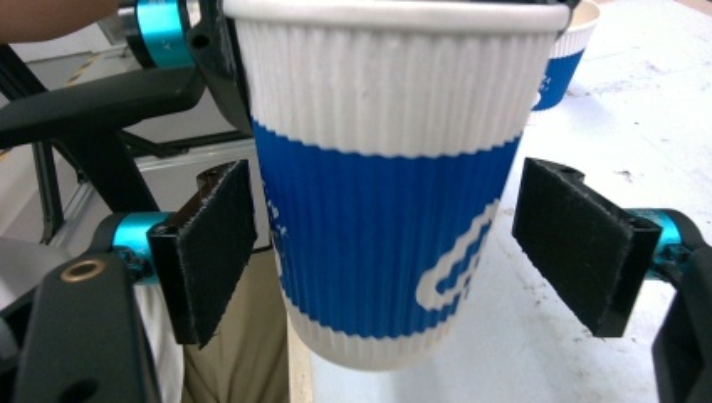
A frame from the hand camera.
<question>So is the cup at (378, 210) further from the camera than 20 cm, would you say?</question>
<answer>Nope</answer>
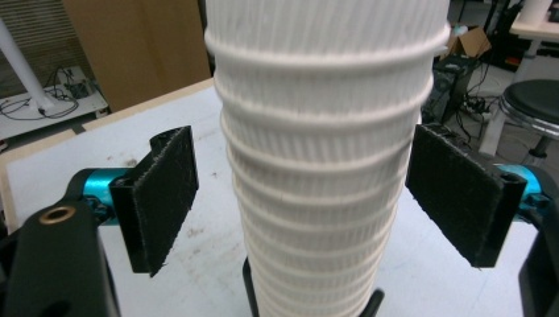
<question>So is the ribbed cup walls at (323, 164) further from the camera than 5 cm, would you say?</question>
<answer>Yep</answer>
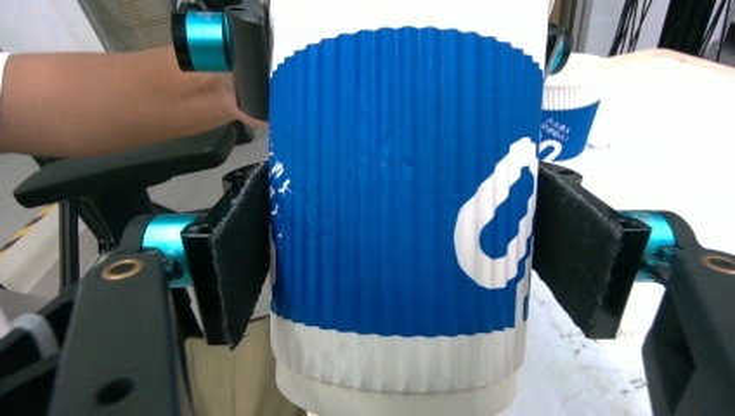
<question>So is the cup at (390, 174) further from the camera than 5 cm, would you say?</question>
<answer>Yep</answer>
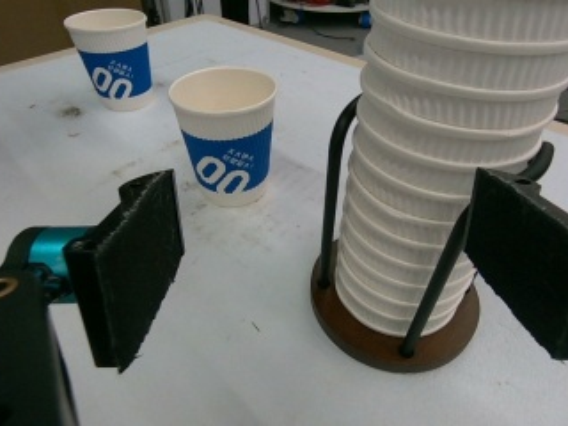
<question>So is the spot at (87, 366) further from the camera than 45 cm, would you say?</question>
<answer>Nope</answer>
